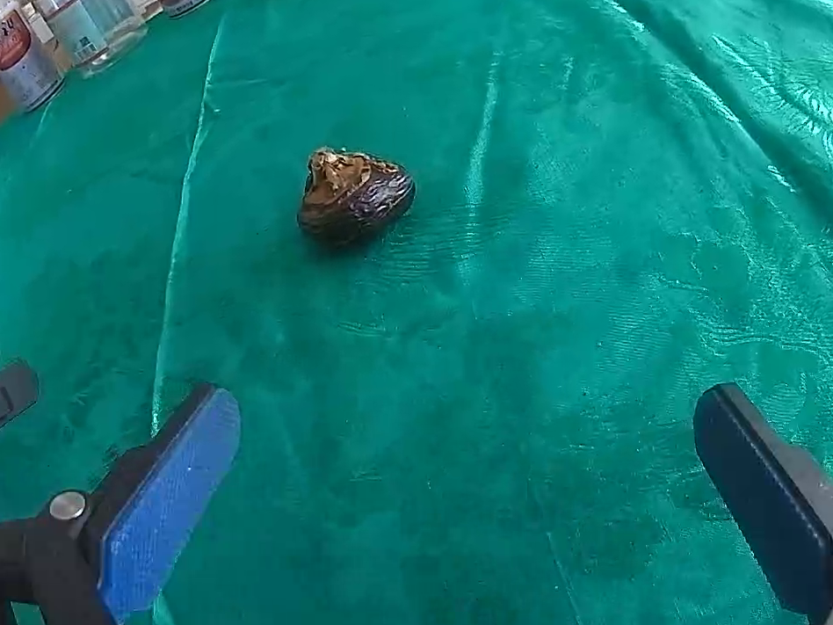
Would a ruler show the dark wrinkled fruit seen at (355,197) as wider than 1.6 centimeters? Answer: yep
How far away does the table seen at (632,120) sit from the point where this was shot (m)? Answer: 0.196 meters from the camera.
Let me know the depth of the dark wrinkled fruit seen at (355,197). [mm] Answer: Approximately 172 millimeters.
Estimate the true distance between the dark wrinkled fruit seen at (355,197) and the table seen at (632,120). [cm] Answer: Around 10.7 centimeters.
